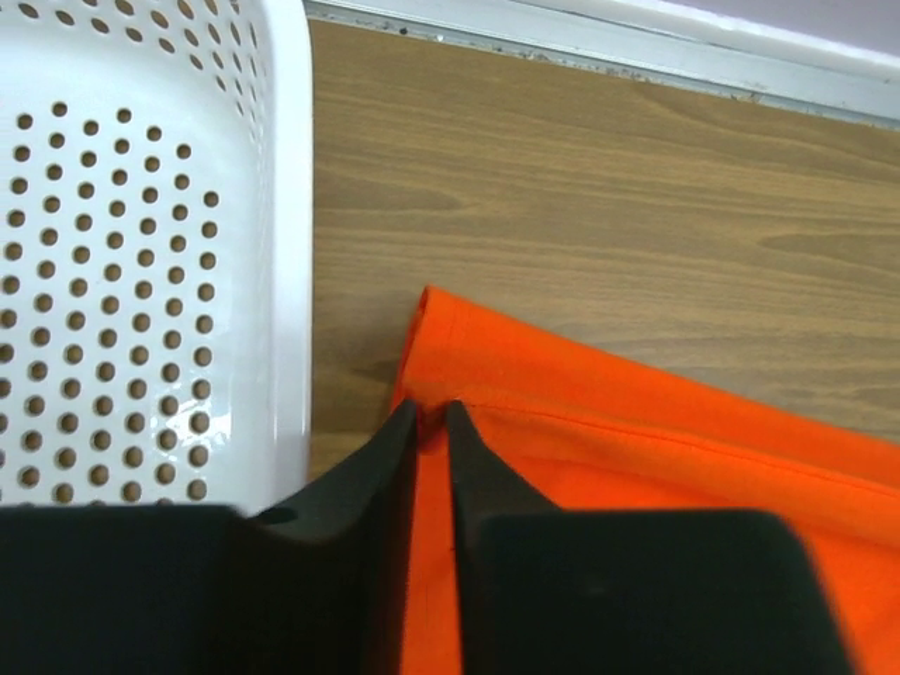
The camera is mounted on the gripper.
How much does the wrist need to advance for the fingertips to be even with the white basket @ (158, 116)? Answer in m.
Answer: 0.115 m.
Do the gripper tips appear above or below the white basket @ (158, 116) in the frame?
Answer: Below.
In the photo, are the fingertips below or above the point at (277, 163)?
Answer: Below.
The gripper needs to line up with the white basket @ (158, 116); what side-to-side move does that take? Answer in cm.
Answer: 10.5 cm left.
